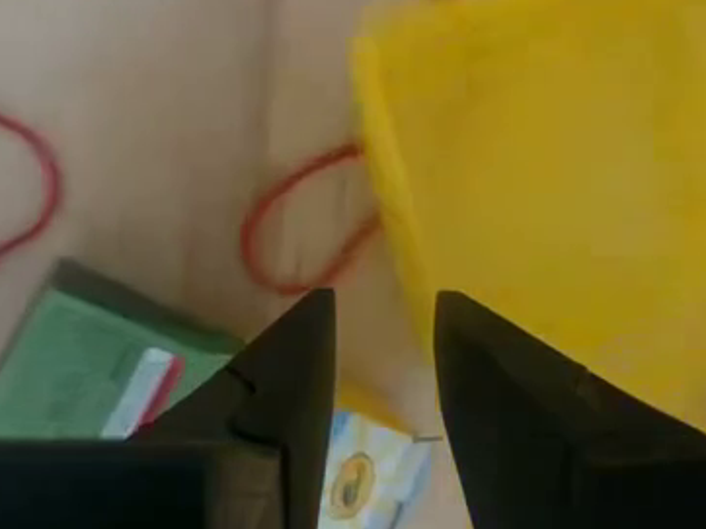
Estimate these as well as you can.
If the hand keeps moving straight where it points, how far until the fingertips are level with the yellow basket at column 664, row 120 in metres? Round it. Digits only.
0.10
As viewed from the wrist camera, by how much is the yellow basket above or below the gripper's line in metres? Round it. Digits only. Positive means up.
0.01
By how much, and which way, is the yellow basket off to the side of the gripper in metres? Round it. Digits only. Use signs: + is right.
0.09
